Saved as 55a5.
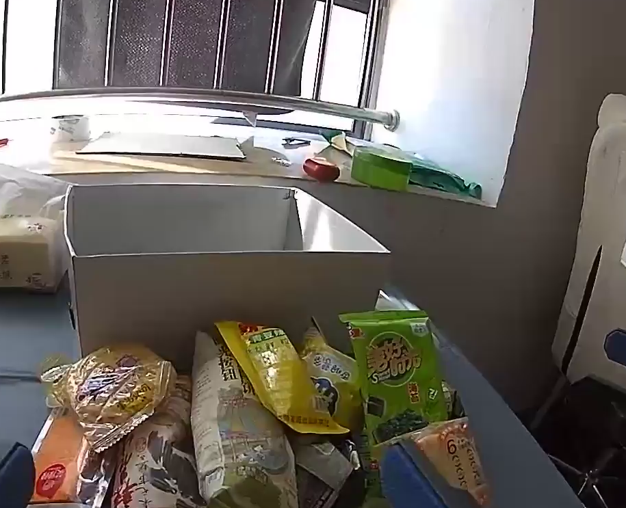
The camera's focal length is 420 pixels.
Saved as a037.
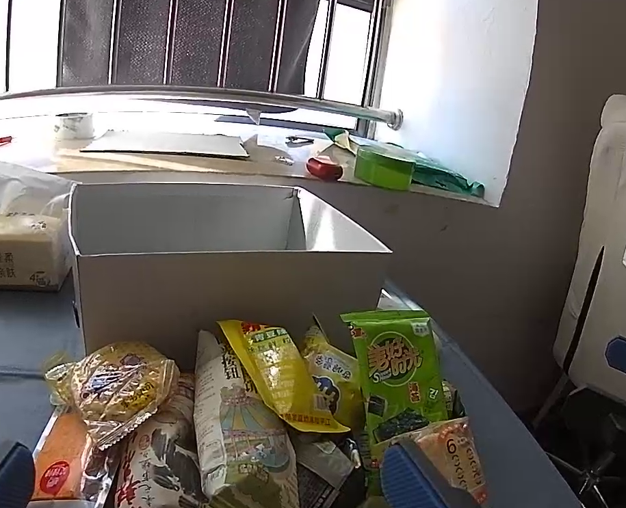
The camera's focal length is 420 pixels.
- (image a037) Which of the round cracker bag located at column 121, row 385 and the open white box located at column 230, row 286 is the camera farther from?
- the open white box
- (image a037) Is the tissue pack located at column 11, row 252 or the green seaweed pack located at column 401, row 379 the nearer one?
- the green seaweed pack
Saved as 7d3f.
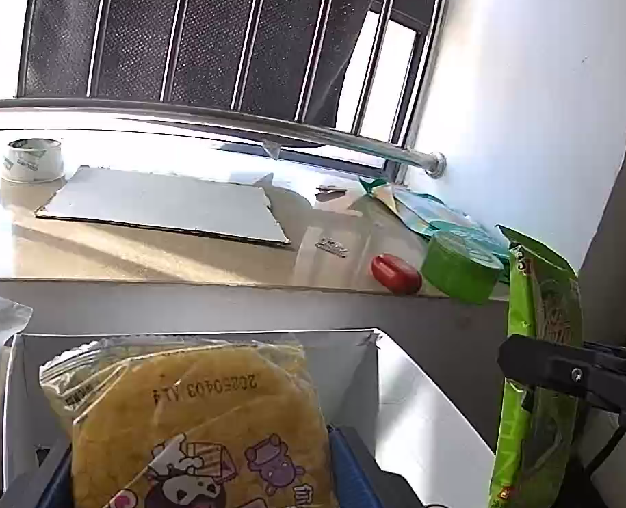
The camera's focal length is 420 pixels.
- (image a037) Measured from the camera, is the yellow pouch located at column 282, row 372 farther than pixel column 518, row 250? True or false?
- false
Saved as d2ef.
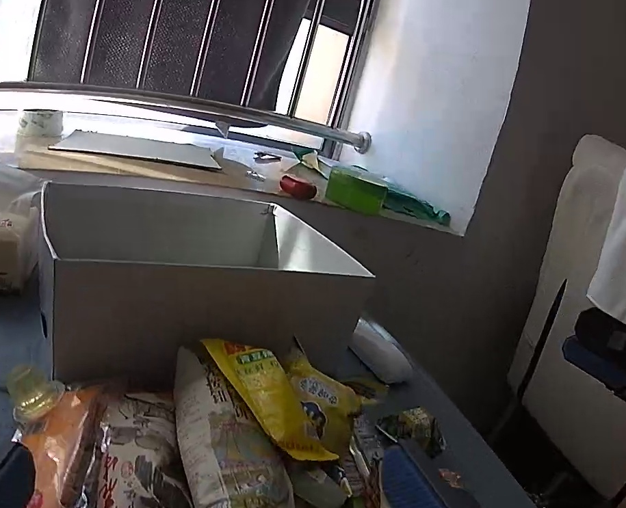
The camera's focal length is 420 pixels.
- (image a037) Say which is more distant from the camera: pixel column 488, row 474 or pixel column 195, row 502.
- pixel column 488, row 474
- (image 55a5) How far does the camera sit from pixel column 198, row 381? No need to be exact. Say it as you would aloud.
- twenty-eight centimetres
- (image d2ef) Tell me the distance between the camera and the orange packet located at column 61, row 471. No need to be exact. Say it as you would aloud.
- eighteen centimetres
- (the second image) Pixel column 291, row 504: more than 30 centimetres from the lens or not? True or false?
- false
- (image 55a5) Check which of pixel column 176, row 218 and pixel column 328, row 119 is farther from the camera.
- pixel column 328, row 119
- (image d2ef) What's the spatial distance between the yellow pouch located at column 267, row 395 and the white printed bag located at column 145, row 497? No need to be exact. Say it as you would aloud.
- eleven centimetres
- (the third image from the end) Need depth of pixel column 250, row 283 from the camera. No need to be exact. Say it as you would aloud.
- thirty-five centimetres
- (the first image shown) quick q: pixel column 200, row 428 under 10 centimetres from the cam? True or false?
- false
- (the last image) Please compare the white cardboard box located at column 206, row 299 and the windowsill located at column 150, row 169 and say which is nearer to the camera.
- the white cardboard box
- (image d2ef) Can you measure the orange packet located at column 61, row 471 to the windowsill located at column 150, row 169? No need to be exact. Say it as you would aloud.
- forty-five centimetres
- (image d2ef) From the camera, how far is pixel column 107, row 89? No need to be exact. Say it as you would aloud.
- seventy-nine centimetres
